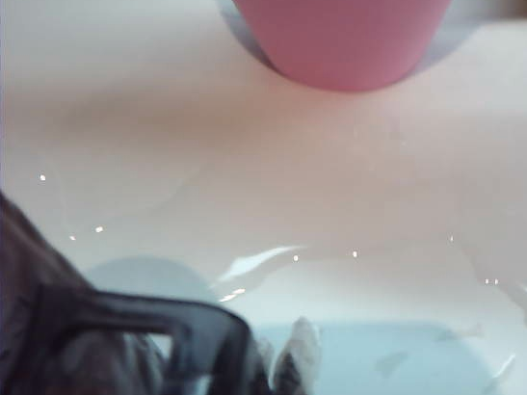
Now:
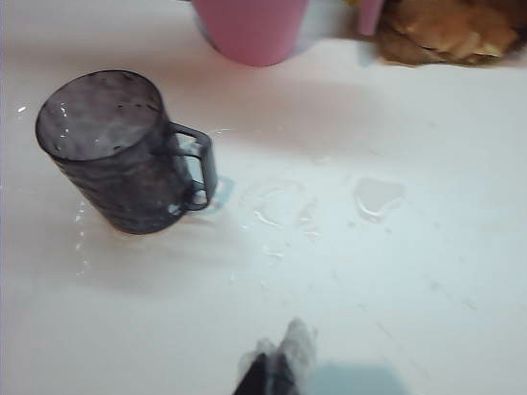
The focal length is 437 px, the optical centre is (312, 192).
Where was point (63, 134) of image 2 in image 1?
out of view
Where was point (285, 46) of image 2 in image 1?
[420, 39]
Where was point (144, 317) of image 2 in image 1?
out of view
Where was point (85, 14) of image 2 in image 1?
[29, 23]
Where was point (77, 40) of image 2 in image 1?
[7, 69]
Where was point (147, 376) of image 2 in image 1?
out of view
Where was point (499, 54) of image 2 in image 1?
out of view
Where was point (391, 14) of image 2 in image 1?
out of view
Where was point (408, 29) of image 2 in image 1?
out of view
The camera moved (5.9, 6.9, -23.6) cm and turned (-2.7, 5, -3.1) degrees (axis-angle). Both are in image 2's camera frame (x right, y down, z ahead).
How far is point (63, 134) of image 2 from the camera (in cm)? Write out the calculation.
Same point in image 1: out of view, so can't triangulate
Depth by eye ≈ 28.5 cm
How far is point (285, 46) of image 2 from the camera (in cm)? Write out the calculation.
Same point in image 1: (420, 39)
Lens distortion: small
Corrected for the turn = (420, 39) rotated by (2.7, -5, 3.1) degrees = (390, 24)
Disparity in x = 390 - 285 = 105 px
Pixels from centre = 390 - 312 = 78 px
Depth = (focal length × move right - pixels from centre × move ahead) / disparity = (437 × 5.9 - 78 × (-23.6)) / 105 = (2578.3 - (-1840.8)) / 105 = 4419.1 / 105 = 42.1 cm
